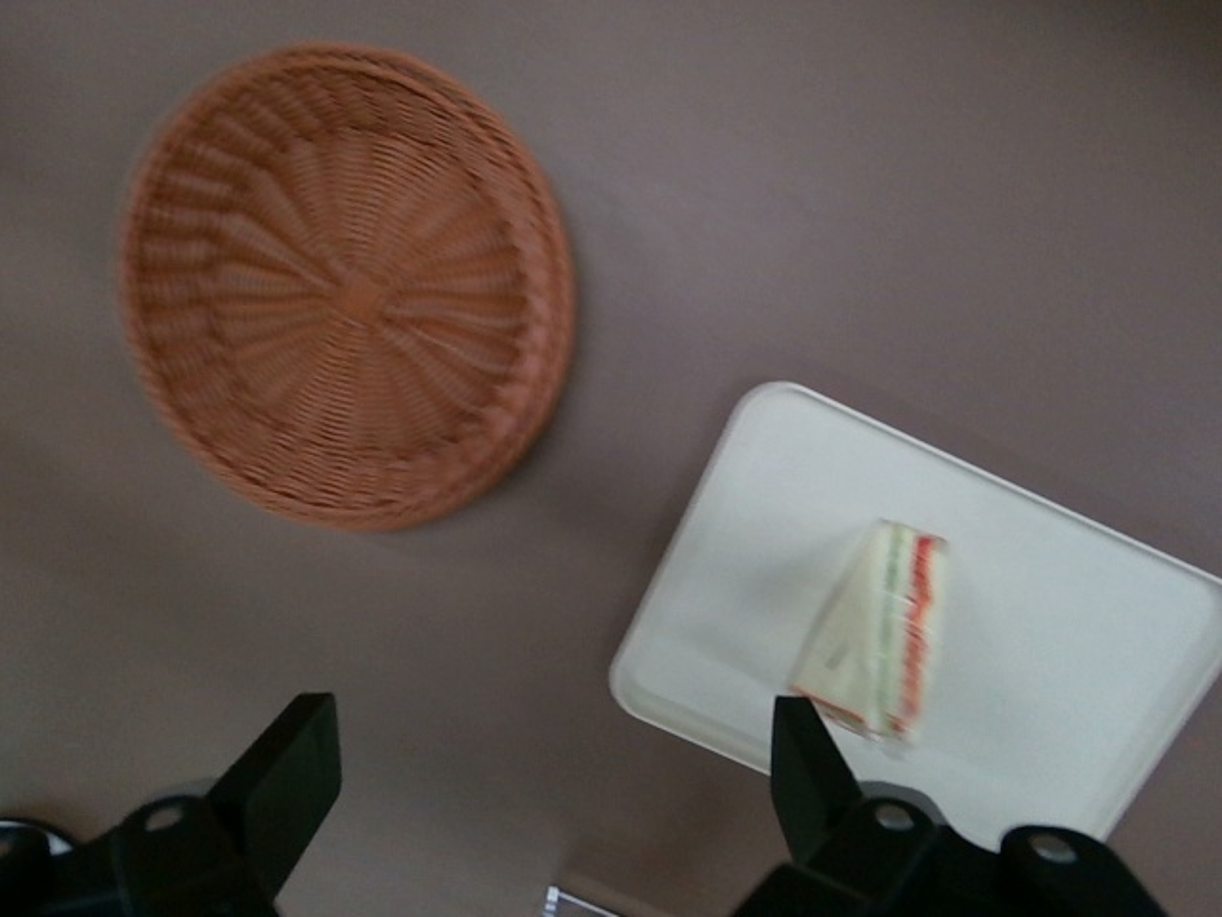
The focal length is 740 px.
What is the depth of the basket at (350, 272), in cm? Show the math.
Real size ≈ 28.9 cm
Opposite edges: (347, 46), (347, 528)
Size in the image = 528 - 46 = 482 px
Distance = focal length · real size / size in the image = 740 · 28.9 / 482 = 44.4 cm
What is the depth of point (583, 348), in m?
0.503
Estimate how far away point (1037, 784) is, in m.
0.536
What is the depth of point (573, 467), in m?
0.519
